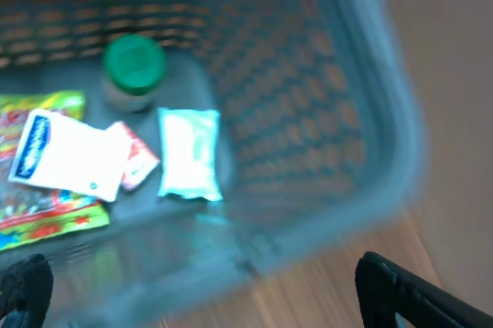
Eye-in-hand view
[request] Width across the green lid, please.
[A] 0.11 metres [B] 0.04 metres [C] 0.07 metres [D] 0.19 metres
[reply] C
[request] How far is the red packet from where the picture was taken?
[A] 0.37 metres [B] 0.63 metres [C] 0.22 metres
[reply] A
[request] At what distance from the camera does the green lid appear?
[A] 0.33 metres [B] 0.63 metres [C] 0.09 metres [D] 0.18 metres
[reply] A
